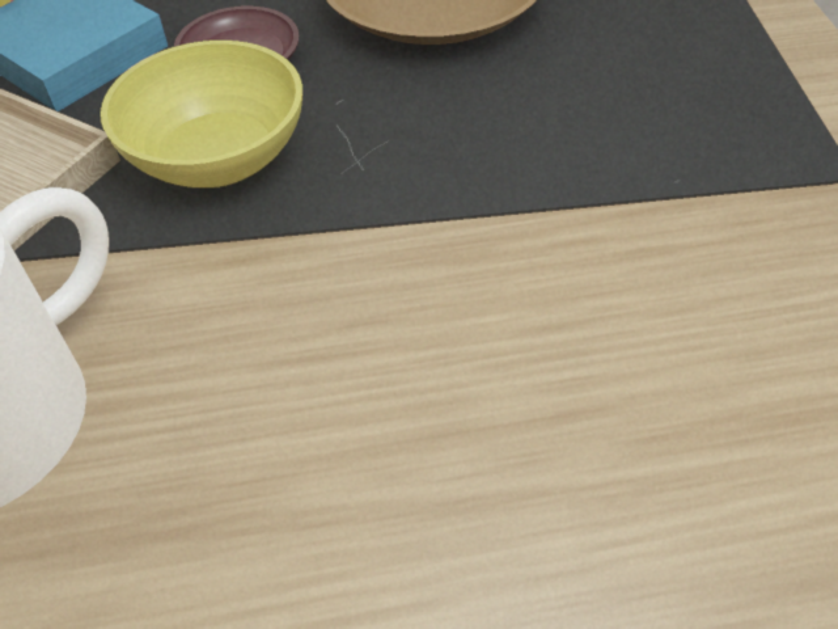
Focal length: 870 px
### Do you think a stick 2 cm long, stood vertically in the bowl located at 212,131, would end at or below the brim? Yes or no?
Yes

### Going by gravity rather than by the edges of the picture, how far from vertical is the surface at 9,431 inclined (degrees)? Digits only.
0

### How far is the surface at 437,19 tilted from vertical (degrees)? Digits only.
90

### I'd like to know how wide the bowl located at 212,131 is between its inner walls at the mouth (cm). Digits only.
8

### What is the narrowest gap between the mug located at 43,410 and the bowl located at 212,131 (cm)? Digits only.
4

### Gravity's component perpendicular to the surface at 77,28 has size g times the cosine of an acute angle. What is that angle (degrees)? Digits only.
0

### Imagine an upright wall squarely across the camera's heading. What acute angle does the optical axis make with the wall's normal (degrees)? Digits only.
51

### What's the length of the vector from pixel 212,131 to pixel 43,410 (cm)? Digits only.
17

